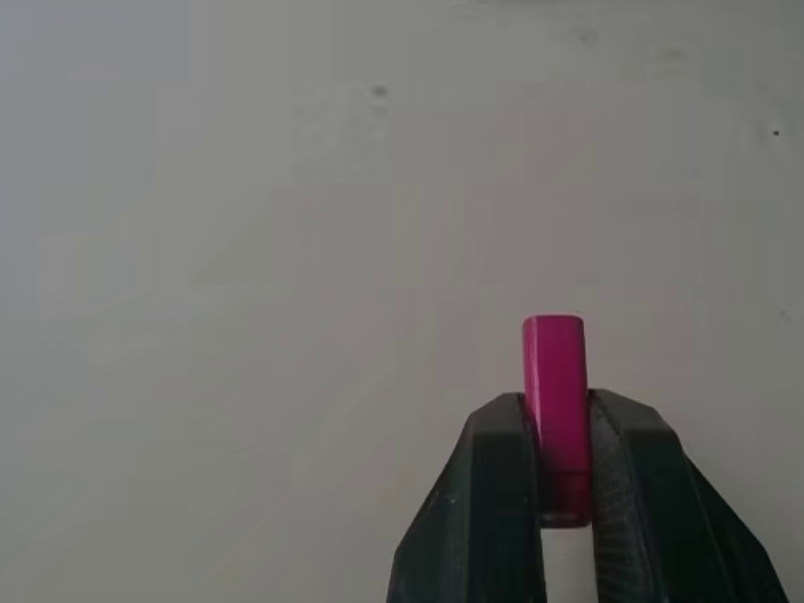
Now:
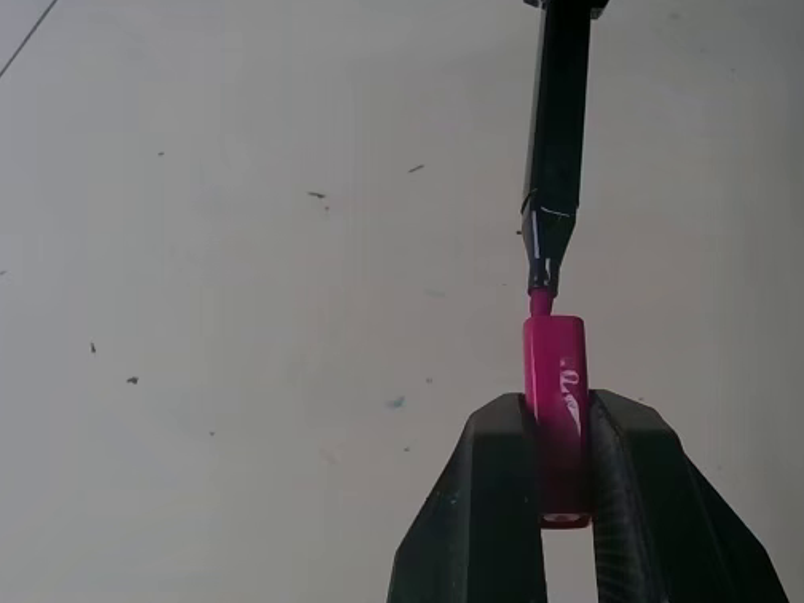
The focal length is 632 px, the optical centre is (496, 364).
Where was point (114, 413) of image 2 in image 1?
[373, 83]
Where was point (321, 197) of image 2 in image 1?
[599, 17]
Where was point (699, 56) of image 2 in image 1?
out of view
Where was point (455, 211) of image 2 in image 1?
[718, 80]
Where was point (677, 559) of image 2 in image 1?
on the gripper
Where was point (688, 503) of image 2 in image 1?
on the gripper
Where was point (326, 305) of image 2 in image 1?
[588, 93]
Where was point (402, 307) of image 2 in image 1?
[658, 125]
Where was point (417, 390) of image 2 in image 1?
[660, 188]
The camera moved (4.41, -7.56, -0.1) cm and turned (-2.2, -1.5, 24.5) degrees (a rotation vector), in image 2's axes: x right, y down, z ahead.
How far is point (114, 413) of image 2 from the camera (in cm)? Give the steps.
Same point in image 1: (373, 83)
Lens distortion: small
Corrected for the turn = (373, 83) rotated by (2.2, 1.5, -24.5) degrees = (277, 130)
Disparity in y = 130 - 413 = -283 px
Pixels from centre = 130 - 364 = -234 px
Depth = (focal length * move down - pixels from centre * move ahead) / disparity = (632 * (-7.56) - (-234) * (-0.1)) / (-283) = (-4777.92 - 23.4) / (-283) = -4801.32 / (-283) = 17.0 cm
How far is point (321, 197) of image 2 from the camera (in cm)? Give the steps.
Same point in image 1: (599, 17)
Lens distortion: small
Corrected for the turn = (599, 17) rotated by (2.2, 1.5, -24.5) degrees = (456, -31)
Disparity in y = -31 - 197 = -228 px
Pixels from centre = -31 - 364 = -395 px
Depth = (focal length * move down - pixels from centre * move ahead) / disparity = (632 * (-7.56) - (-395) * (-0.1)) / (-228) = (-4777.92 - 39.5) / (-228) = -4817.42 / (-228) = 21.1 cm
